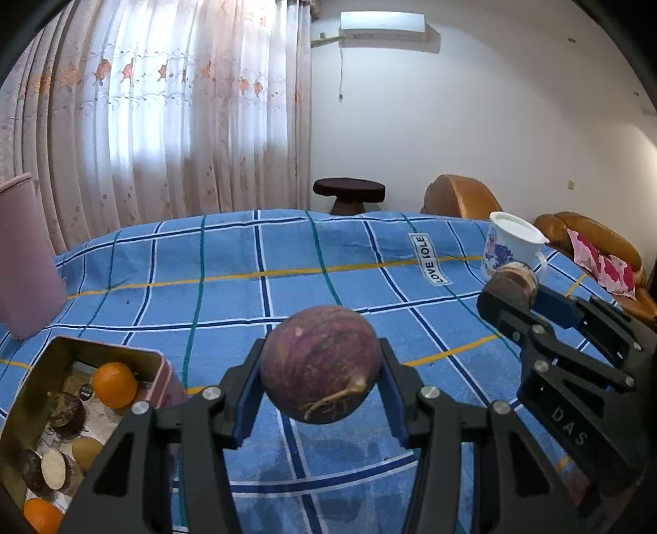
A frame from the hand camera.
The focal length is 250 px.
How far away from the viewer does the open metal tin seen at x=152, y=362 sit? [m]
0.143 m

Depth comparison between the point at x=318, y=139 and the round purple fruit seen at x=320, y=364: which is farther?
the point at x=318, y=139

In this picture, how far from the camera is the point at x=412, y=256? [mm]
340 mm

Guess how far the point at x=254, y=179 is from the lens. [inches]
63.3 in

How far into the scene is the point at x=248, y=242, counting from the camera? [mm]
318 mm

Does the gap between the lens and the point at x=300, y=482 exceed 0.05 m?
yes

